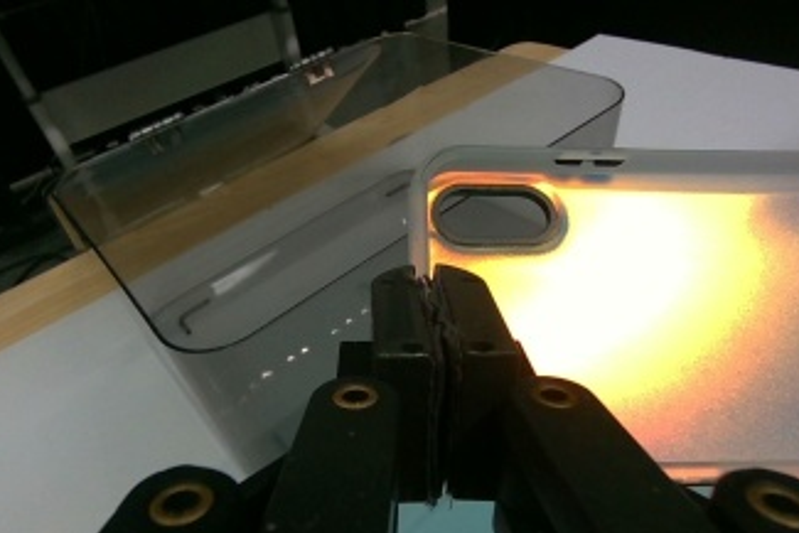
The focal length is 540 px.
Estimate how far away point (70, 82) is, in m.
1.44
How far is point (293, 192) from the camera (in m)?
0.37
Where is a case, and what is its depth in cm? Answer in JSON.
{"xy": [237, 214], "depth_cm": 34.4}
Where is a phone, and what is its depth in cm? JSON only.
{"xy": [687, 268], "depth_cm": 10.5}
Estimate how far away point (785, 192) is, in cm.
11.4
